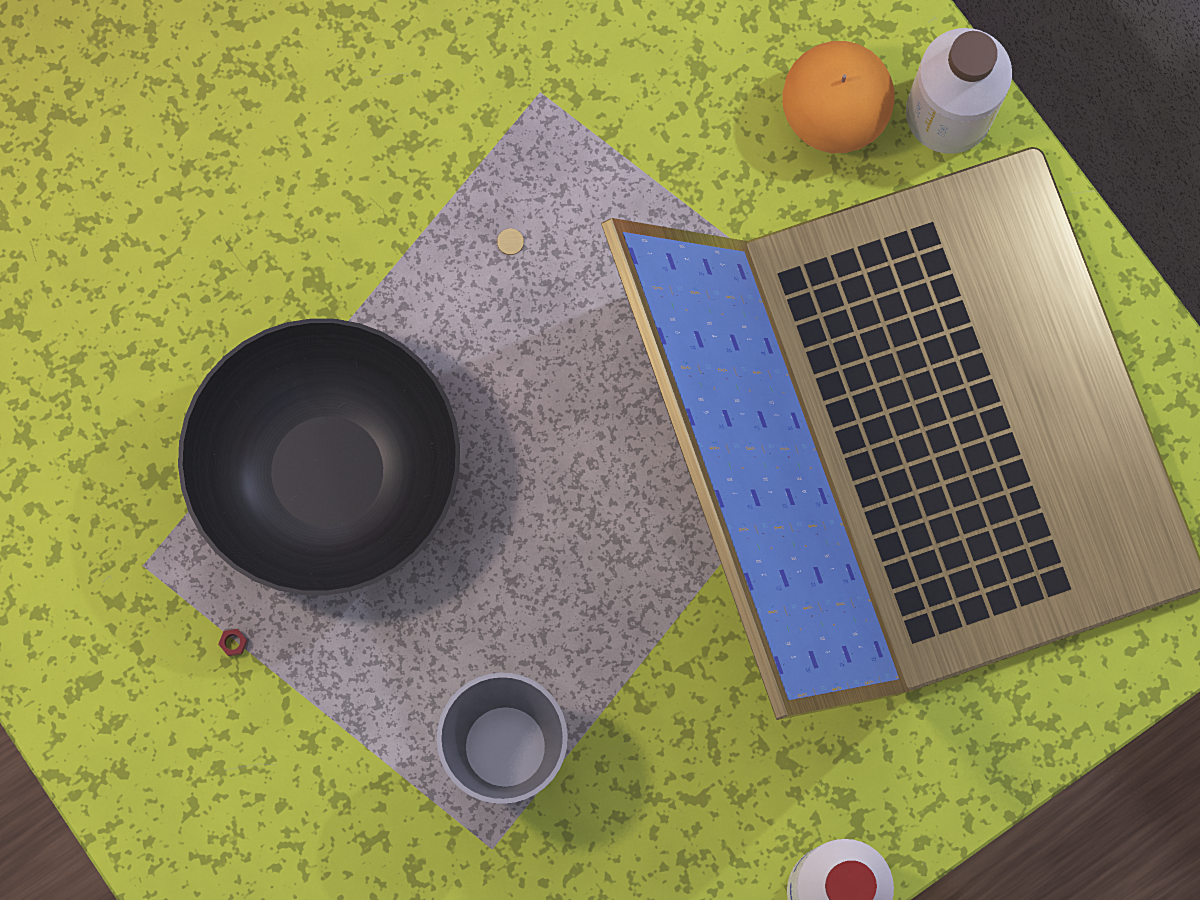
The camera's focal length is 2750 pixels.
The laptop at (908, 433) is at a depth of 6.0 feet.
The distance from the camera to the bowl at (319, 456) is 6.0 feet.
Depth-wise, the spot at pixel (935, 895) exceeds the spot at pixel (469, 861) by 2.2 feet.
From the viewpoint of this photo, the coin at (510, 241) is 6.1 feet away.
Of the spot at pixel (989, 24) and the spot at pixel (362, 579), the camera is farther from the spot at pixel (989, 24).
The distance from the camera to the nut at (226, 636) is 5.9 feet.
